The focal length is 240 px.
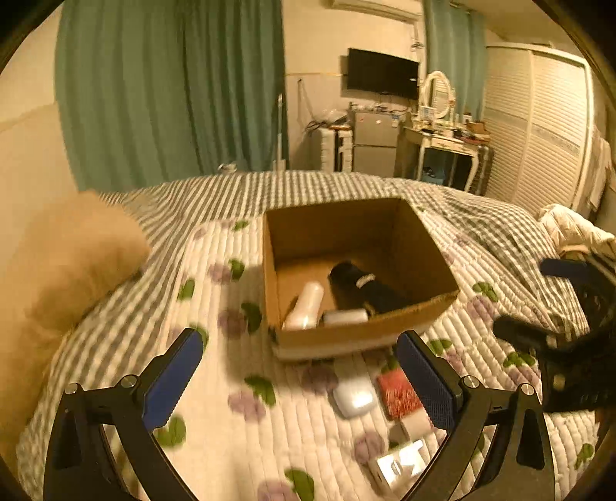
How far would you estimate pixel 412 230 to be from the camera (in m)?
0.324

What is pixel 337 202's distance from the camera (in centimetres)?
33.0

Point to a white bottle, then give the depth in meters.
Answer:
(306, 306), 0.302 meters

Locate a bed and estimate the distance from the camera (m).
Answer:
[308, 432], 0.211 m

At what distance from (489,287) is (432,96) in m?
2.403

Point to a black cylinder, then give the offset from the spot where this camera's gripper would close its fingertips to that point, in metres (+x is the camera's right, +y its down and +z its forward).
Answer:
(366, 287), offset (0.092, -0.002, 0.181)

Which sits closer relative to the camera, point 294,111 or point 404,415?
point 404,415

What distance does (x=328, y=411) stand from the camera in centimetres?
23.5

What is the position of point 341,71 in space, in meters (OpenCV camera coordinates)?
(0.389, -1.749, 1.604)

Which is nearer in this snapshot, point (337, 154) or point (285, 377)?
point (285, 377)

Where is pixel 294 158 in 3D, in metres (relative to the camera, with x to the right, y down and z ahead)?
(-0.045, -1.021, 2.136)

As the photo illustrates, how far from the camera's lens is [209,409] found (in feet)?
0.633

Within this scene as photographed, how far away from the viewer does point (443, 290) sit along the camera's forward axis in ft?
0.835

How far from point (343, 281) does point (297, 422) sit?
210 millimetres

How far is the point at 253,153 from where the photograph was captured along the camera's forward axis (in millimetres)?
2091

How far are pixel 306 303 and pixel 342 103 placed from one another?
7.133 ft

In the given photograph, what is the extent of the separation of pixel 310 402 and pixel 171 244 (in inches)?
12.36

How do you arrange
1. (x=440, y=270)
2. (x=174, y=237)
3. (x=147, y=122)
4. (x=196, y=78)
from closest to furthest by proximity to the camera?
(x=440, y=270)
(x=174, y=237)
(x=147, y=122)
(x=196, y=78)

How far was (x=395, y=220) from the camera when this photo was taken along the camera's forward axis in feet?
1.196

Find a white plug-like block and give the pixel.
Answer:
[399, 463]

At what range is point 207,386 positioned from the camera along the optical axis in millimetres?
221
